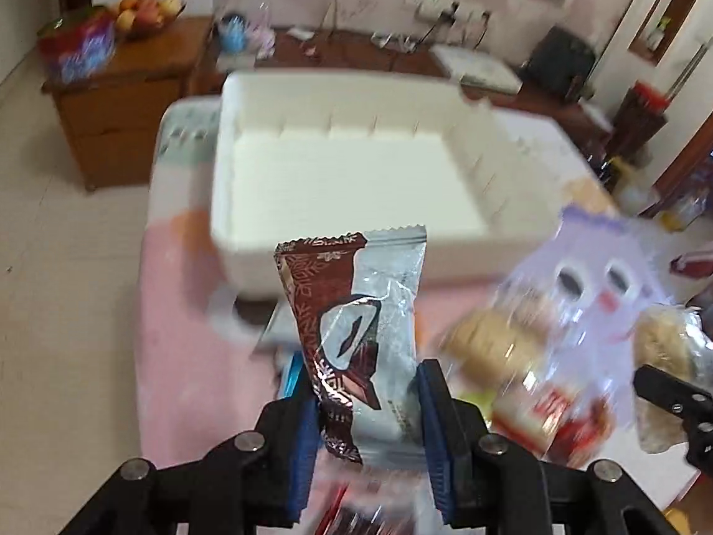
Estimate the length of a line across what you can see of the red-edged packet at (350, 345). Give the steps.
Actual size: about 7.0 cm
Edges: (350, 234), (350, 460)
Size in pixels = 460 - 234 = 226 px
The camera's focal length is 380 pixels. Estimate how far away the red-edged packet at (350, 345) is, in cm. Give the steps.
Depth = focal length * actual size / size in pixels = 380 * 7.0 / 226 = 11.8 cm
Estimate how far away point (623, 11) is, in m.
1.25
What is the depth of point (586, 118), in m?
1.42
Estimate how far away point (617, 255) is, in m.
0.48
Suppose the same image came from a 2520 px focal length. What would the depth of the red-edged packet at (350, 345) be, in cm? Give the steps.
Depth = focal length * actual size / size in pixels = 2520 * 7.0 / 226 = 78.1 cm
